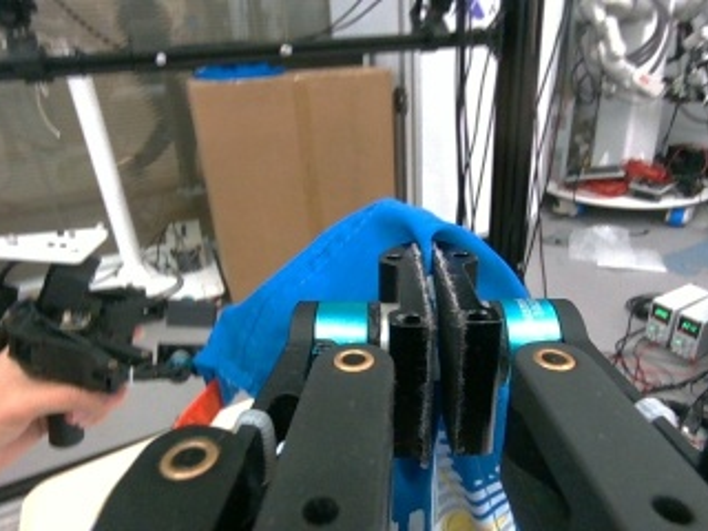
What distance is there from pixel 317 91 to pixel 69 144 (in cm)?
117.4

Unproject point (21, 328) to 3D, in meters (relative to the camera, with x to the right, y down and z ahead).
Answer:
(-0.210, 0.040, 0.311)

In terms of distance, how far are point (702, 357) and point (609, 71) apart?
161.6 cm

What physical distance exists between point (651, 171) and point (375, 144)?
5.519ft

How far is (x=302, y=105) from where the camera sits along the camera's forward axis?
1.746 meters

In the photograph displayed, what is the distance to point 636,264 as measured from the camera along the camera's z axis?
2.188 metres

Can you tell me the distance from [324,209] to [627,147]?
6.287 feet

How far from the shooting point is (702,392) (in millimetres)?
1419

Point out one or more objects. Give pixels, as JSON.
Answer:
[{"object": "blue fabric", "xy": [348, 266]}]

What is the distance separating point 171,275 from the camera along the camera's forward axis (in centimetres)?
203.3

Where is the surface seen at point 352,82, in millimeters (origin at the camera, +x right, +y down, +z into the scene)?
(-3, -678, 1785)

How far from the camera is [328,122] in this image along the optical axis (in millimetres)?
1806

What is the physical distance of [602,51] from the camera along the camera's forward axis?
239.6 centimetres

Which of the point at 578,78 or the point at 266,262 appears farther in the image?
the point at 578,78

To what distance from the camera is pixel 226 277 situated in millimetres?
1921

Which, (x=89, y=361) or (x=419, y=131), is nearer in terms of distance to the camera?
(x=89, y=361)

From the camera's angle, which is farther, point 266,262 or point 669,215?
point 669,215

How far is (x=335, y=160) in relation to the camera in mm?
1872
